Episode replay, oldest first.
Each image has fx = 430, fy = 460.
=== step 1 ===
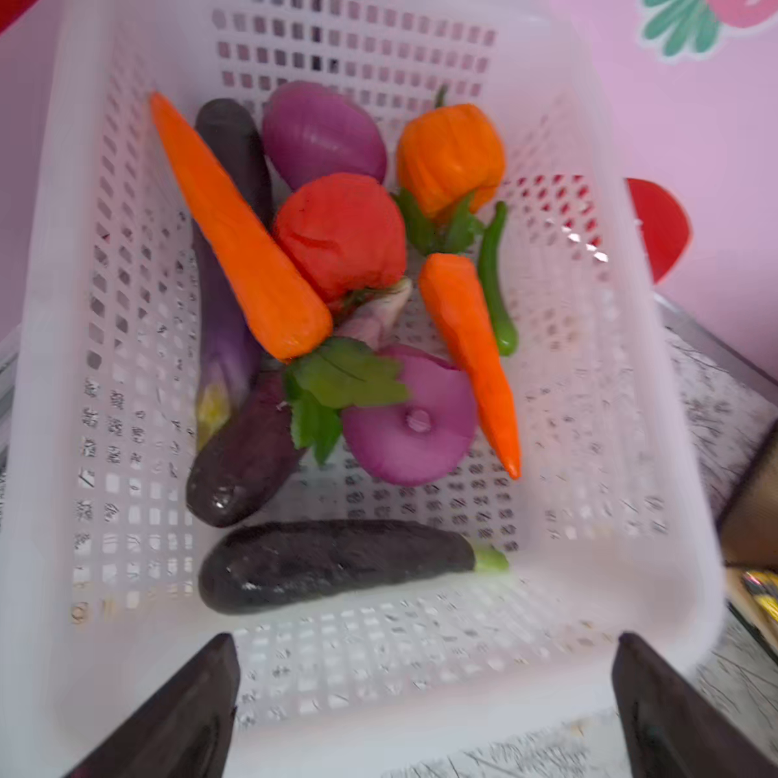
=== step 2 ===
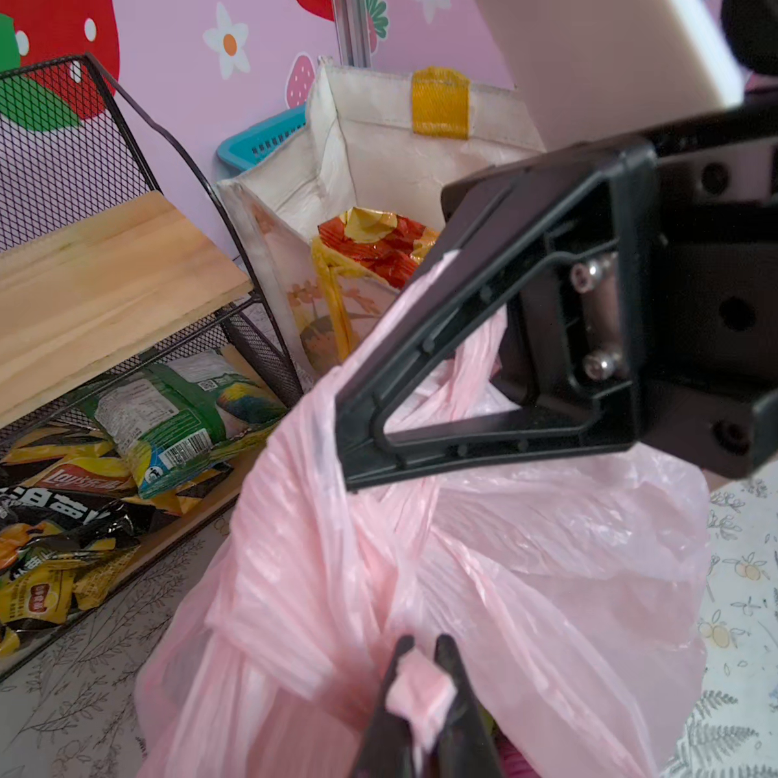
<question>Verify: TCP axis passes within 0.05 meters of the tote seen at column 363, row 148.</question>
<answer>No</answer>
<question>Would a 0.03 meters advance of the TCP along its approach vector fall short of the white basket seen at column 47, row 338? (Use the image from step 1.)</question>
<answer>Yes</answer>
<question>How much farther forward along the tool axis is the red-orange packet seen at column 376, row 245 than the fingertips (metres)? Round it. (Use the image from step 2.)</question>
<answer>0.27 meters</answer>
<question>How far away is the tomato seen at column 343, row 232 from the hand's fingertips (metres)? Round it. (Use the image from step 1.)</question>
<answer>0.19 meters</answer>
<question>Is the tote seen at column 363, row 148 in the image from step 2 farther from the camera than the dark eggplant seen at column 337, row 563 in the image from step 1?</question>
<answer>Yes</answer>
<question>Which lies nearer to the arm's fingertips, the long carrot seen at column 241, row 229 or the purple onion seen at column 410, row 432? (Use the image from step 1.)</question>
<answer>The purple onion</answer>
